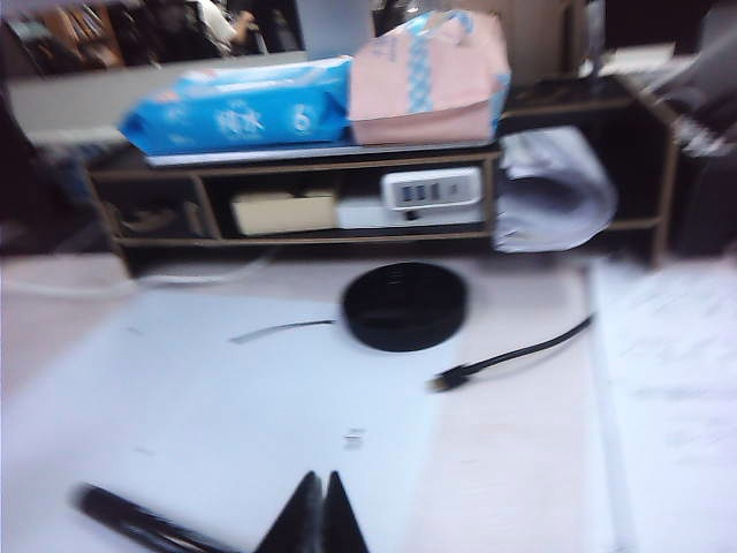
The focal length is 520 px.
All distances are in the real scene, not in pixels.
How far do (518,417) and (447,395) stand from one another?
0.045m

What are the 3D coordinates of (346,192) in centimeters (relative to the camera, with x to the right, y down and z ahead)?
(-2.6, -7.3, 46.9)

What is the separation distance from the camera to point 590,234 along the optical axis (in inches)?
14.58

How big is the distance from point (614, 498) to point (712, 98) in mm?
502

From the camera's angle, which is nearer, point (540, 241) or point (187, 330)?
point (540, 241)

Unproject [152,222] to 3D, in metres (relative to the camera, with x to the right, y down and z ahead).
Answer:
(-0.202, -0.047, 0.477)

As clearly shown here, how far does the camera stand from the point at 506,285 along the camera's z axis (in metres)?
0.429

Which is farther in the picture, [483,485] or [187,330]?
[187,330]

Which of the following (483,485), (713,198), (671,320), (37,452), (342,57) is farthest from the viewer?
(342,57)

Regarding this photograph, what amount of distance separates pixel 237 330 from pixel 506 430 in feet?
0.745

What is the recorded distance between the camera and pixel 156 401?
0.361 metres

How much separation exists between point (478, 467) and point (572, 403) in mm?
73

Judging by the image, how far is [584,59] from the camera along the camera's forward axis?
0.560 metres

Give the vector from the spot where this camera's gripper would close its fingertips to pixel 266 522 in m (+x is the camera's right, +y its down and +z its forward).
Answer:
(-0.046, 0.089, 0.172)

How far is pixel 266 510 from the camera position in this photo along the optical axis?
273mm

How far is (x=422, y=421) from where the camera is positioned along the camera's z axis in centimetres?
31.2

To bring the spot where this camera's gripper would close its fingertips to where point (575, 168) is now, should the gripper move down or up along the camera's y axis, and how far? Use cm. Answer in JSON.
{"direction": "up", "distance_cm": 11.0}

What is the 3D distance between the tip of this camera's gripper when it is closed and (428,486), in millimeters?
194

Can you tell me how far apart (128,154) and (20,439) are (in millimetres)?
264

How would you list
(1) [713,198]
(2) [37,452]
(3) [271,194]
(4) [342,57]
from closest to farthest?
(2) [37,452]
(1) [713,198]
(3) [271,194]
(4) [342,57]

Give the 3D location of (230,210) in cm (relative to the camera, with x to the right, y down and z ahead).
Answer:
(-13.2, -5.9, 47.9)

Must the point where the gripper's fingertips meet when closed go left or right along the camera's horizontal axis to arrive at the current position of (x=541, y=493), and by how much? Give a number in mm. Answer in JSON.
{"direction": "right", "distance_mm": 91}

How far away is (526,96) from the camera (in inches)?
20.31

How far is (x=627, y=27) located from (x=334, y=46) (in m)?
0.393

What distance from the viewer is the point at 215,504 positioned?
0.925 feet

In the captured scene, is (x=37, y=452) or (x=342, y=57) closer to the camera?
(x=37, y=452)

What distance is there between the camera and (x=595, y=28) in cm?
48.6
